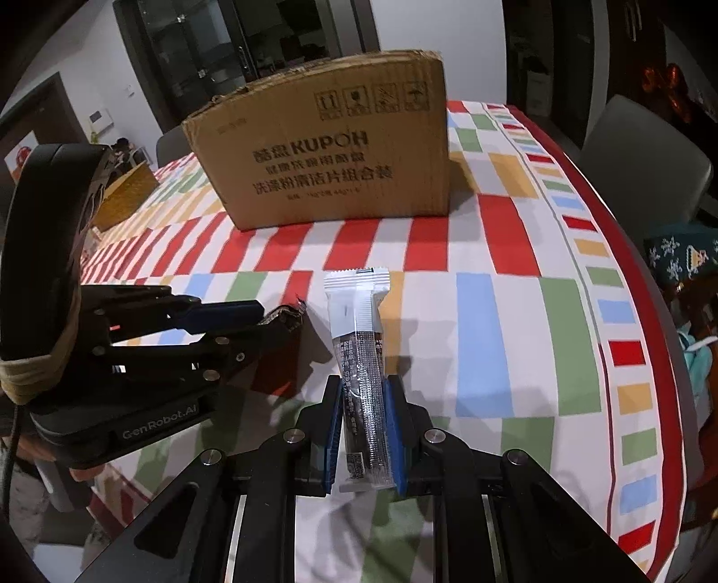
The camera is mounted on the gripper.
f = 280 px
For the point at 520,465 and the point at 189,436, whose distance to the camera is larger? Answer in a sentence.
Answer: Of the point at 520,465 and the point at 189,436, the one farther from the camera is the point at 189,436.
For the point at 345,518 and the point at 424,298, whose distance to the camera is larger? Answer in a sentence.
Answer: Of the point at 345,518 and the point at 424,298, the one farther from the camera is the point at 424,298.
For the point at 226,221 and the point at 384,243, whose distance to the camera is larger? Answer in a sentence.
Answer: Of the point at 226,221 and the point at 384,243, the one farther from the camera is the point at 226,221.
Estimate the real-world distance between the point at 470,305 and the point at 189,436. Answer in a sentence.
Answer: The vector from the point at 470,305 to the point at 189,436 has a length of 236 mm.
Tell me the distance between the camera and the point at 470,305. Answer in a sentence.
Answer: The range from the camera to the point at 470,305 is 190 mm.
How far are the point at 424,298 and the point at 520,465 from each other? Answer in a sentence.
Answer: The vector from the point at 424,298 to the point at 520,465 has a length of 150 mm.
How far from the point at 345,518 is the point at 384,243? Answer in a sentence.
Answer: The distance from the point at 384,243 to the point at 345,518 is 213 mm.
